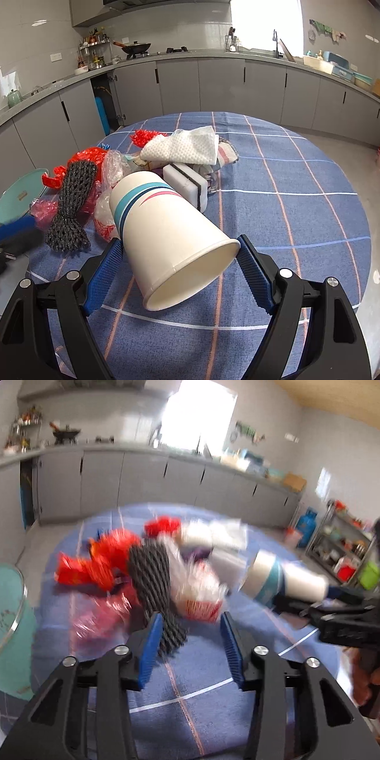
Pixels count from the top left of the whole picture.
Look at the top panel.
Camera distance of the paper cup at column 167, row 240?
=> 0.082 meters
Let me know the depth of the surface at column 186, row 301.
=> 0.148 meters
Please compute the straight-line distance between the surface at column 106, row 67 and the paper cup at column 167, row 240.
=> 1.773 meters
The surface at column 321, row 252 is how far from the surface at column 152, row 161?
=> 0.265 meters
